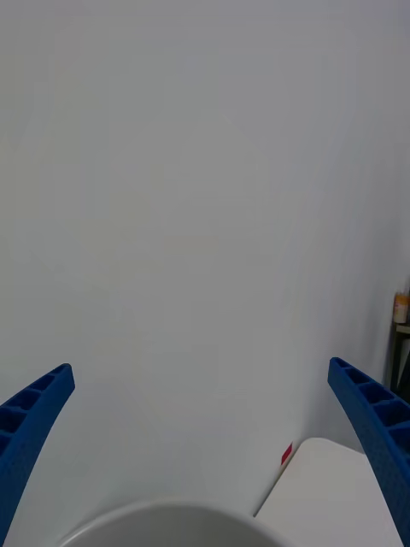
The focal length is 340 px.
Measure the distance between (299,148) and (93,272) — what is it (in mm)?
345

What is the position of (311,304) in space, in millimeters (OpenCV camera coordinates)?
(177, 49, 553)

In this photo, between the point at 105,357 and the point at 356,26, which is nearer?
the point at 105,357

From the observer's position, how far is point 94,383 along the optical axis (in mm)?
228

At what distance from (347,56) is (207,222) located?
17.68 inches

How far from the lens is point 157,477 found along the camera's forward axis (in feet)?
0.96

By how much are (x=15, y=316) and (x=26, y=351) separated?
0.02m

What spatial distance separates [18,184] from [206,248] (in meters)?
0.17

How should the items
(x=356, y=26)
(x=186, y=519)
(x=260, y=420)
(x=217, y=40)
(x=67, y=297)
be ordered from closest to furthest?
(x=67, y=297)
(x=186, y=519)
(x=217, y=40)
(x=260, y=420)
(x=356, y=26)

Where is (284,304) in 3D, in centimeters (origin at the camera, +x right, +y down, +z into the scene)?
(11.1, 4.1, 46.5)

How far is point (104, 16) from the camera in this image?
0.660 feet

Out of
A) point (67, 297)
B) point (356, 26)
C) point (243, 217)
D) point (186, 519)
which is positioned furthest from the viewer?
point (356, 26)

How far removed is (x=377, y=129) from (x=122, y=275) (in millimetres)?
750

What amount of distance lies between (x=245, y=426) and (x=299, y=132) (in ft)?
1.26

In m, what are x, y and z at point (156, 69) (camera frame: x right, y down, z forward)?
(-0.034, -0.148, 0.239)

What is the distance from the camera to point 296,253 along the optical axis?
0.48m

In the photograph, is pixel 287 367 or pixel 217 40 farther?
pixel 287 367

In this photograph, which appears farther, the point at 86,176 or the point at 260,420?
the point at 260,420

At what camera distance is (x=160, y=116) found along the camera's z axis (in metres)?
0.25

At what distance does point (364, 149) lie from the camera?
0.69 m

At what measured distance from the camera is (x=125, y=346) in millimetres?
247

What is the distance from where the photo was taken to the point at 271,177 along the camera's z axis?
39.5 cm

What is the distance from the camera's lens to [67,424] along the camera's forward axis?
0.21m
